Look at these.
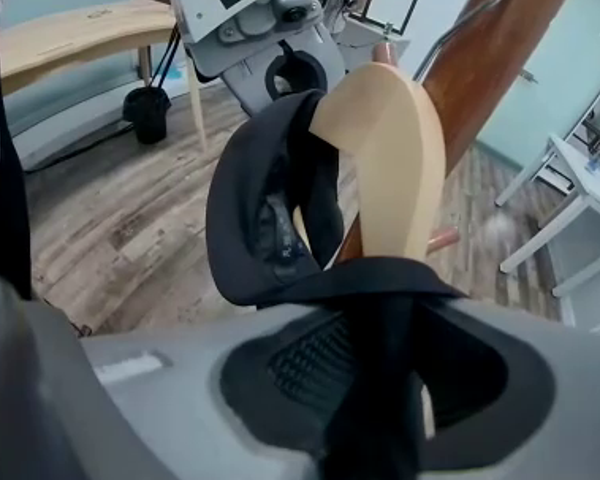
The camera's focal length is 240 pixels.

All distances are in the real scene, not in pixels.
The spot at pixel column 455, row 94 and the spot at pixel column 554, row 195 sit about 3.50 m from each other.
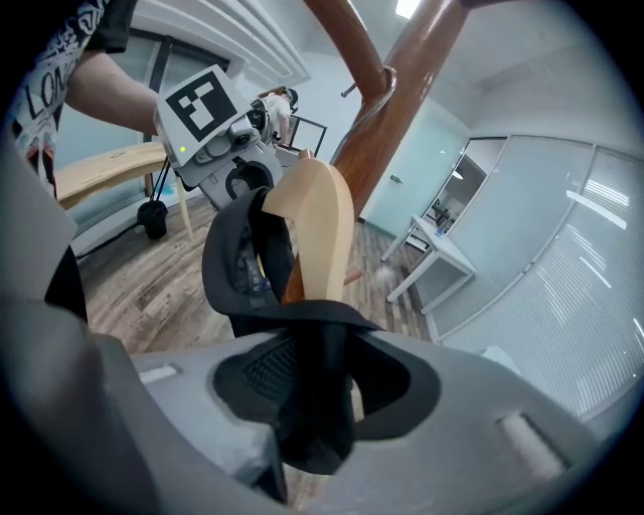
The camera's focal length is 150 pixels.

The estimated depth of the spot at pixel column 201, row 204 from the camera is 1.52 m.
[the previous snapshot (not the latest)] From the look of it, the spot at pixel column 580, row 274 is 0.89 m from the camera.
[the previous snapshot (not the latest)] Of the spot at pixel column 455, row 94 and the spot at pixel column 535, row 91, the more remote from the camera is the spot at pixel column 535, row 91.
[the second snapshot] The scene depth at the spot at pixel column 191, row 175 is 0.12 m.
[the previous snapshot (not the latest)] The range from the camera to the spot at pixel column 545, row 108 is 1.31 m.
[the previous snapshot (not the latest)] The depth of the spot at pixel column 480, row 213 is 1.50 m.
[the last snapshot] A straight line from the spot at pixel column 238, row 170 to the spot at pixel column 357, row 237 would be 2.33 m long.
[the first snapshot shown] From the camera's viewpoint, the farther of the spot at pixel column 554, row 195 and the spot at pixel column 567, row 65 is the spot at pixel column 554, row 195.
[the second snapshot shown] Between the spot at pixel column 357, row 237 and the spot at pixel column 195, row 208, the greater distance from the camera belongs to the spot at pixel column 357, row 237.
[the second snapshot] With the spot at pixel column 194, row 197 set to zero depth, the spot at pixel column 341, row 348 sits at -1.46 m.
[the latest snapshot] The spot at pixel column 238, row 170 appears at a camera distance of 0.16 m.
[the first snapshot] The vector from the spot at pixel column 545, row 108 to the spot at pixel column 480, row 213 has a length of 1.52 m.
